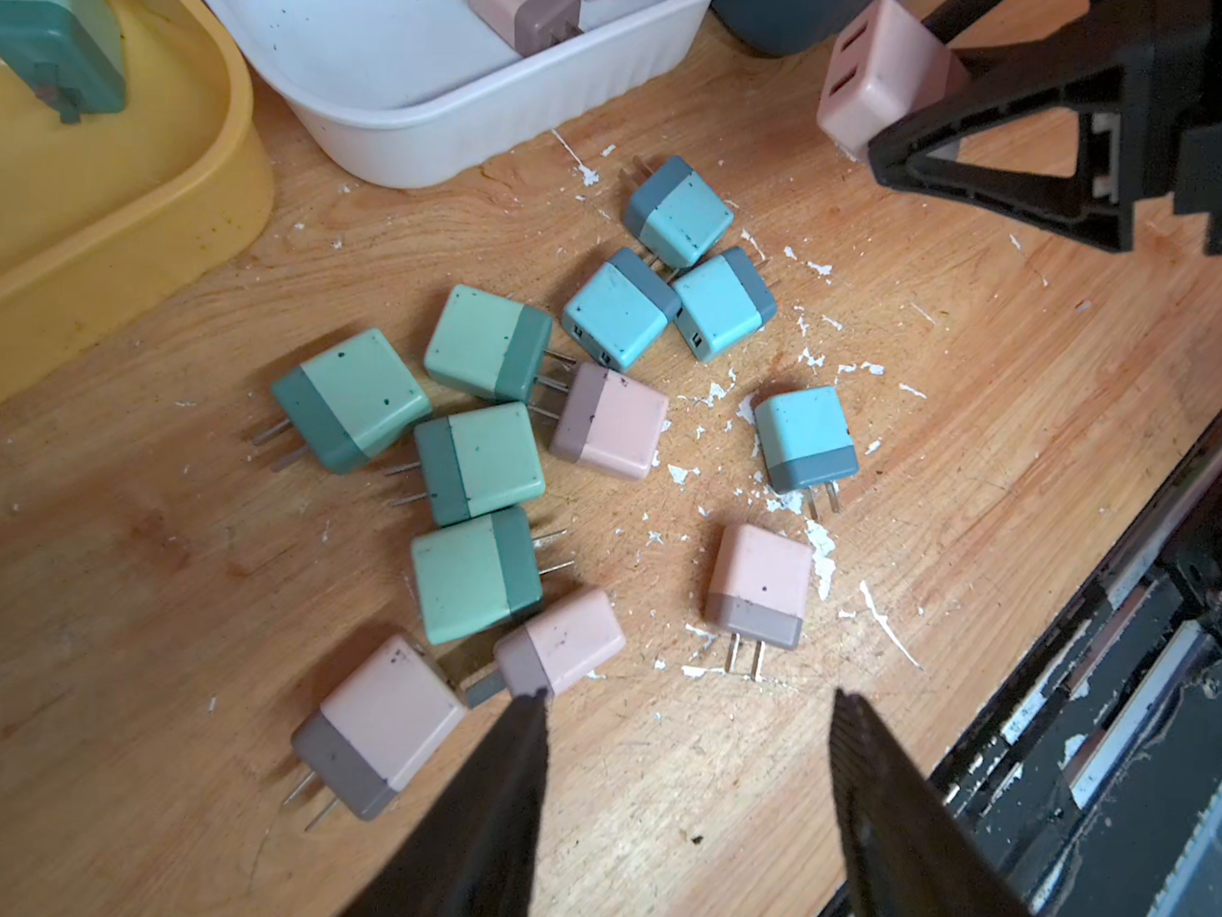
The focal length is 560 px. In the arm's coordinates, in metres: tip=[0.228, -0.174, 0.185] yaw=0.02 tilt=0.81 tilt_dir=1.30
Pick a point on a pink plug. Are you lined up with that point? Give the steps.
Pink plug: pixel (562, 643)
Going straight down, the gripper lands at: (585, 647)
Offset right in the picture ≈ -0.009 m
Offset up in the picture ≈ 0.001 m
Picture right, in the arm's axes = (cos(yaw), sin(yaw)) = (cos(0.02), sin(0.02)) = (1.000, 0.020)
Picture up, in the arm's axes = (-sin(yaw), cos(yaw)) = (-0.020, 1.000)
Move = offset right * picture right + offset up * picture up = -0.009 * (1.000, 0.020) + 0.001 * (-0.020, 1.000) = (-0.009, 0.001) m
Goal = tip + move = (0.228, -0.174) + (-0.009, 0.001) = (0.219, -0.173) m
Distance to move = sqrt((-0.009)^2 + 0.001^2) = 0.009 m
Lined up (within 0.02 m)? 0.009 < 0.02, so yes
